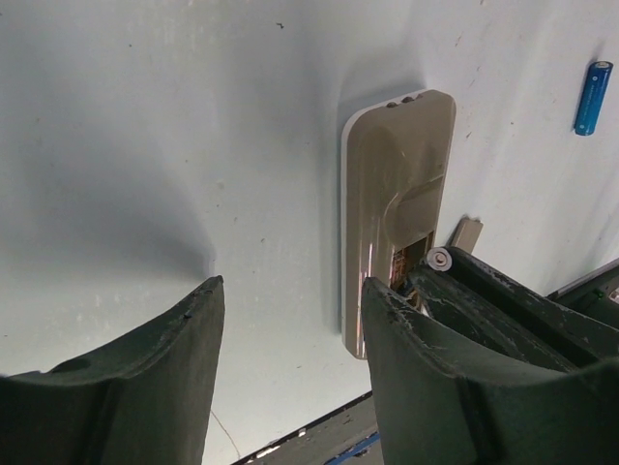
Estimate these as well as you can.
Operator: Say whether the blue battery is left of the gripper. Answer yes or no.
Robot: no
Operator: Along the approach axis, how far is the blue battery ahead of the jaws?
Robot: 13.2 centimetres
